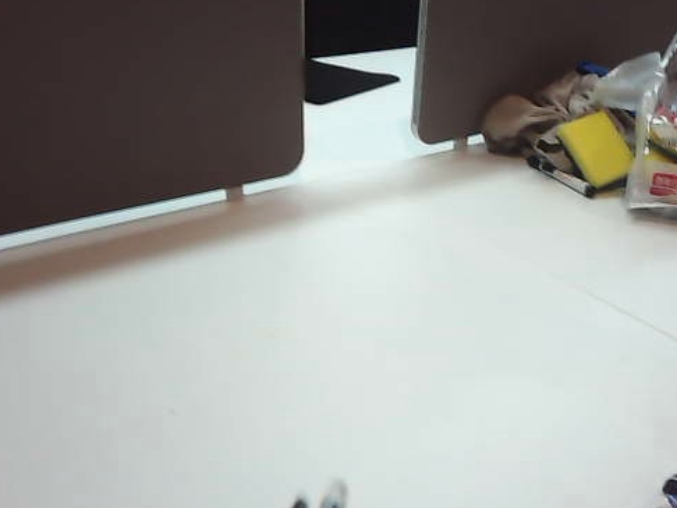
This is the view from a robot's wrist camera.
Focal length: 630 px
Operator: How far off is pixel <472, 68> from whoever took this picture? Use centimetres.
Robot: Approx. 95.6 centimetres.
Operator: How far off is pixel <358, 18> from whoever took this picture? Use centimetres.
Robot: Approx. 253.2 centimetres.
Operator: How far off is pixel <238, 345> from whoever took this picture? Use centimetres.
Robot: Approx. 56.0 centimetres.
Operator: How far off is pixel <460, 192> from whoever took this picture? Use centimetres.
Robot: Approx. 87.5 centimetres.
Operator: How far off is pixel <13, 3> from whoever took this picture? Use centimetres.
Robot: Approx. 60.6 centimetres.
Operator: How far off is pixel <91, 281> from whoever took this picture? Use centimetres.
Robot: Approx. 65.8 centimetres.
